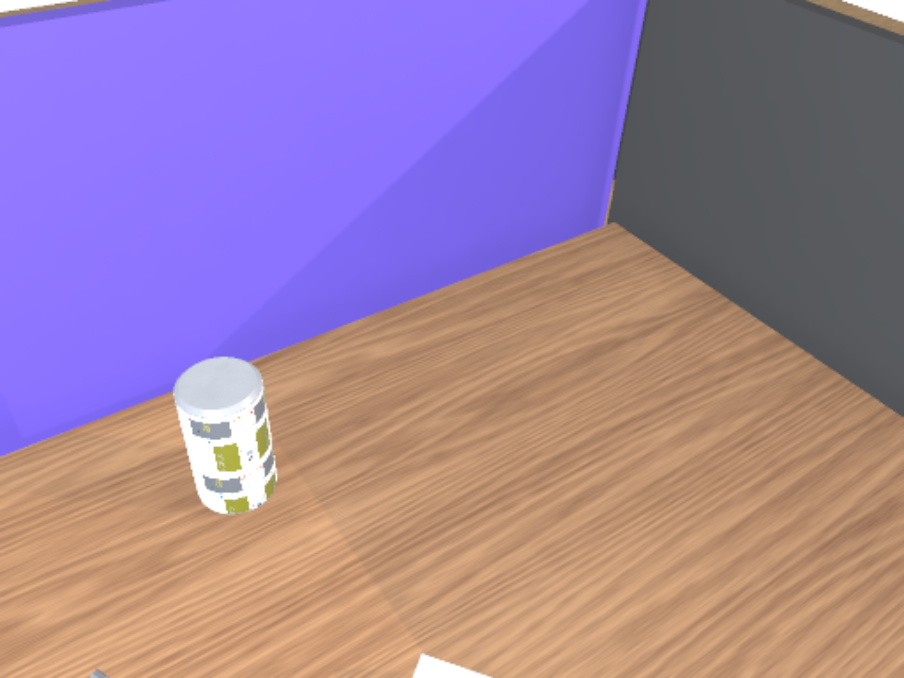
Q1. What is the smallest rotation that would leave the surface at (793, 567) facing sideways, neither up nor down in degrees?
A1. 90

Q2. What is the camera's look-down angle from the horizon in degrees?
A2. 41

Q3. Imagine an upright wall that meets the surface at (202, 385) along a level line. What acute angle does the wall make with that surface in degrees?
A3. 90

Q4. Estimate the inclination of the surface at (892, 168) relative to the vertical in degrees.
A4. 0

